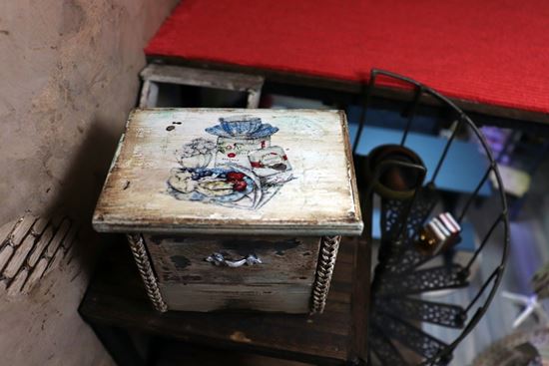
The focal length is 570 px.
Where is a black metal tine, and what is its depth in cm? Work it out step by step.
Pixel: (364, 109)
Edges: (353, 154), (373, 70)
Size in pixels = sqrt((373 - 353)**2 + (154 - 70)**2) = 86 px
Actual size ~ 3.6 cm
Distance = focal length * actual size / size in pixels = 570 * 3.6 / 86 = 23.9 cm
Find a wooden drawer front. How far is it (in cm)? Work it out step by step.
Pixel: (204, 271)
Edges: (152, 257), (315, 261)
Size in pixels = sqrt((315 - 152)**2 + (261 - 257)**2) = 163 px
Actual size ~ 5.2 cm
Distance = focal length * actual size / size in pixels = 570 * 5.2 / 163 = 18.2 cm
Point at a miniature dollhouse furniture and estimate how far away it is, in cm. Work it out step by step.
Pixel: (233, 206)
Edges: (101, 198), (360, 214)
Size in pixels = sqrt((360 - 101)**2 + (214 - 198)**2) = 259 px
Actual size ~ 8.1 cm
Distance = focal length * actual size / size in pixels = 570 * 8.1 / 259 = 17.8 cm
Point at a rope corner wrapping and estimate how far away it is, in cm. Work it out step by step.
Pixel: (146, 271)
Edges: (132, 234), (162, 311)
Size in pixels = sqrt((162 - 132)**2 + (311 - 234)**2) = 83 px
Actual size ~ 2.6 cm
Distance = focal length * actual size / size in pixels = 570 * 2.6 / 83 = 17.9 cm
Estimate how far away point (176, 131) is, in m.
0.19
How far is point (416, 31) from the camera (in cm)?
26.5
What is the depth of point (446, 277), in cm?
30.1
